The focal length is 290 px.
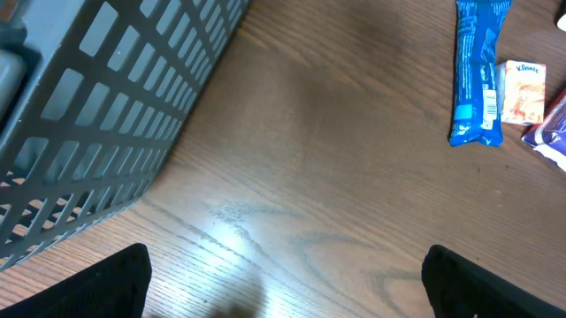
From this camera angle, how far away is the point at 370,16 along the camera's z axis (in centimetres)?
38.0

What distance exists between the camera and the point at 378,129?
0.373 meters

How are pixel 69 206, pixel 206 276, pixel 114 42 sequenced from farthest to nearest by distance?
pixel 206 276 → pixel 69 206 → pixel 114 42

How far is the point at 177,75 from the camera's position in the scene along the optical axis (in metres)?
0.256

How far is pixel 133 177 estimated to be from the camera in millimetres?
283

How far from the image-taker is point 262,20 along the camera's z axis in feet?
1.225

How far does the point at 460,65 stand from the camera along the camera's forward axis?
0.363 meters

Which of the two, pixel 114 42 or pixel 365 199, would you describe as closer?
pixel 114 42

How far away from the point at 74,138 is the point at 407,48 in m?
0.382

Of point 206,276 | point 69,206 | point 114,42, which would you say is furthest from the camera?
point 206,276

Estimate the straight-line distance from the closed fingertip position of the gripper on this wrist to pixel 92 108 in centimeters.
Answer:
14.1

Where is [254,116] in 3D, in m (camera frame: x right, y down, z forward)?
(-0.039, -0.056, 0.367)

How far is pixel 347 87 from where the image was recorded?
1.227 ft

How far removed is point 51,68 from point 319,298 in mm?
352

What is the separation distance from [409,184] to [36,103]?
0.370 metres

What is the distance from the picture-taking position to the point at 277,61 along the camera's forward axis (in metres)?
0.372

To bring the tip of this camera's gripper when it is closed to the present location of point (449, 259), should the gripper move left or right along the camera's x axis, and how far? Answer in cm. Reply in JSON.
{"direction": "right", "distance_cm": 4.8}

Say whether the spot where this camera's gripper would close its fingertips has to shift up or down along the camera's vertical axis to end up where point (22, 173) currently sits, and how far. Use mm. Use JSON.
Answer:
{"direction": "up", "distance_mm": 27}

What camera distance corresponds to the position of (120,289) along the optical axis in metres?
0.085

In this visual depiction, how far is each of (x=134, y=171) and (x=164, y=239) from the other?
0.120 meters

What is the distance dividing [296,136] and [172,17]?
206mm

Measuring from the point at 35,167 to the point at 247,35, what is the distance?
0.294 m

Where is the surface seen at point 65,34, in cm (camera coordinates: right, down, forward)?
(-8.8, -5.1, 11.5)

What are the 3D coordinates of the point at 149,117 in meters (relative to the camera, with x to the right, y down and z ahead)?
(-0.115, -0.036, 0.243)

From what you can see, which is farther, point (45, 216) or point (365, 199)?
point (365, 199)

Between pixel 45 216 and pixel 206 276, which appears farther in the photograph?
pixel 206 276

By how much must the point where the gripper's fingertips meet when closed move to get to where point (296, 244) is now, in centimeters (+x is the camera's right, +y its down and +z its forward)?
(1.6, 7.3, 26.7)
